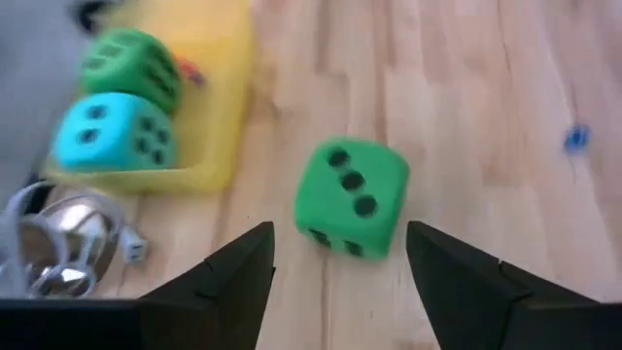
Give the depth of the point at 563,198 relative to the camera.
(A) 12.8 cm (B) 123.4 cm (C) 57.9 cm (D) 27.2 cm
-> D
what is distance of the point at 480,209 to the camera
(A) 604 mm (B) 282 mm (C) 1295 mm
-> B
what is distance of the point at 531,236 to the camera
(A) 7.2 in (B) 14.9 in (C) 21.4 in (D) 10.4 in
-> D
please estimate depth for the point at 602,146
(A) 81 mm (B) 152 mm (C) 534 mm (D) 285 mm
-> D
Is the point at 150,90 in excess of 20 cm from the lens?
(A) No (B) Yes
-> B
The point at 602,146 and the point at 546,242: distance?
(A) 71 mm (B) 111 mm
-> B
